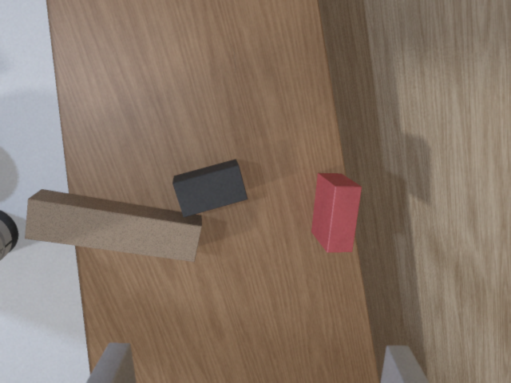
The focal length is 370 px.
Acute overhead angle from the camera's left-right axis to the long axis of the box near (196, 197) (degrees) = 14°
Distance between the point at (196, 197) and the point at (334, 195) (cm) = 14 centimeters
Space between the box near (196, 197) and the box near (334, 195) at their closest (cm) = 8 centimeters
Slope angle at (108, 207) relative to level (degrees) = 90°
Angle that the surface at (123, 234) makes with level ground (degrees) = 0°
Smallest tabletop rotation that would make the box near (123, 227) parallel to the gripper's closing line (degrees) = 13°
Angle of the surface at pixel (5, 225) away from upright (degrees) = 1°
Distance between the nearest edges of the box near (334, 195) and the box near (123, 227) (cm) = 13 centimeters
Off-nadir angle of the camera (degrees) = 19°
